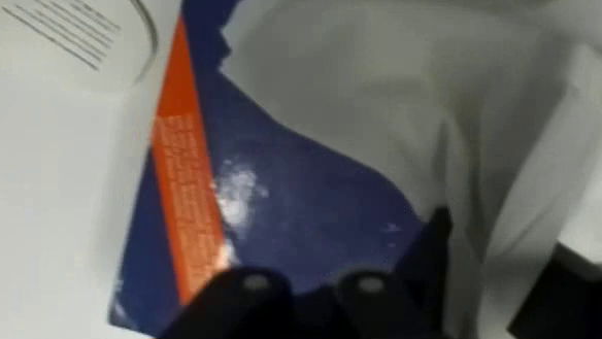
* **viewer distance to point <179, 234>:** 33 centimeters
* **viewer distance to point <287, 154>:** 32 centimeters
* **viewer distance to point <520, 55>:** 14 centimeters
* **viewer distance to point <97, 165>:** 37 centimeters
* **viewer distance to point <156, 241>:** 33 centimeters
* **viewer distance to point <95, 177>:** 38 centimeters
